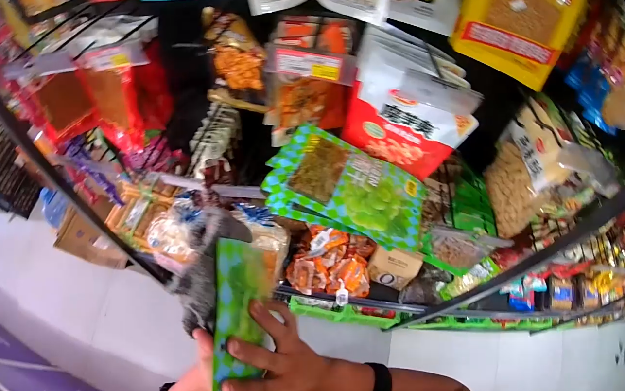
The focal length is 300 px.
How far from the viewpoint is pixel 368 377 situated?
12.28 inches

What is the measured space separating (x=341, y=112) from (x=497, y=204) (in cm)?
38.3

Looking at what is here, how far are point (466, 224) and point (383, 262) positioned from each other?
0.369 meters

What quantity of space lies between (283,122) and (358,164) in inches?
5.99

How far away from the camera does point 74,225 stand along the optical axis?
3.950 feet

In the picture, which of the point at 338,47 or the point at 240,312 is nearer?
the point at 240,312

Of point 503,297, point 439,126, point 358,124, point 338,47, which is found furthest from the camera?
point 503,297

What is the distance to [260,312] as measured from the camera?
252 mm

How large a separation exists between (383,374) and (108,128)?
2.289 ft

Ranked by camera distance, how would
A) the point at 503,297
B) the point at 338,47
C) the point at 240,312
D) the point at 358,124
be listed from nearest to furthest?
the point at 240,312, the point at 338,47, the point at 358,124, the point at 503,297

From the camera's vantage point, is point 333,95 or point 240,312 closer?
point 240,312

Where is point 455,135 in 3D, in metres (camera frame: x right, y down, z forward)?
(0.212, -0.088, 0.397)

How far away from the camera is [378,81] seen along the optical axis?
40.1 cm

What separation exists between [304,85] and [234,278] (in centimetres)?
33.8

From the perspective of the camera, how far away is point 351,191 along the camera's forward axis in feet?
1.530

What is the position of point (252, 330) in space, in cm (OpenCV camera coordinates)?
(-5.2, 12.4, 25.1)

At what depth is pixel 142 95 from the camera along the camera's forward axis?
51.3cm

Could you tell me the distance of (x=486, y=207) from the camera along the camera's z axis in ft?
2.256

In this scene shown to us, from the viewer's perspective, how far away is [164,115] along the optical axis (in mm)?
590

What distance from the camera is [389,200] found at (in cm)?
47.8

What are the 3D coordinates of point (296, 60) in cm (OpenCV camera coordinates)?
(-1.4, -14.7, 30.4)

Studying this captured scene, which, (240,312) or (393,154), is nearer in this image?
(240,312)

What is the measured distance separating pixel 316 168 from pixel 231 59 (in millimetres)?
260
